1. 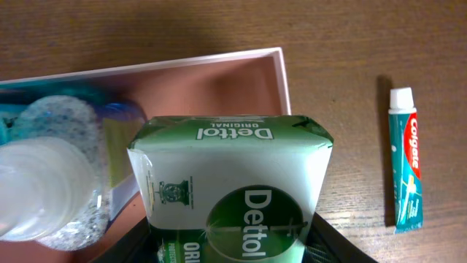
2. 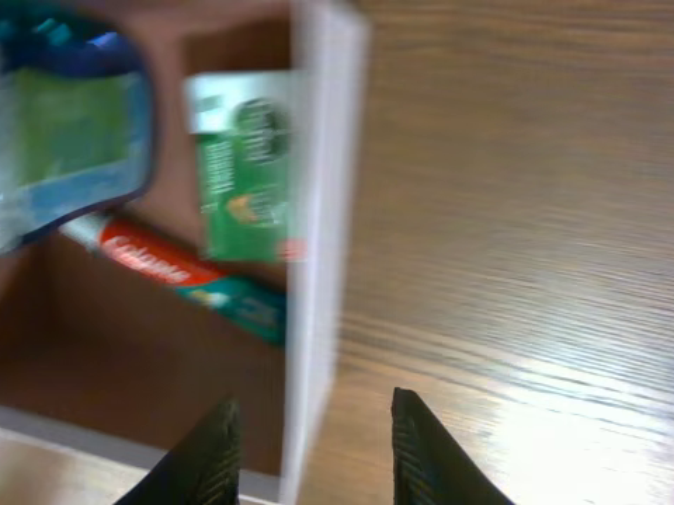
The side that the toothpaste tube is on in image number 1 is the right.
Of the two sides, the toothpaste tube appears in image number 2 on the left.
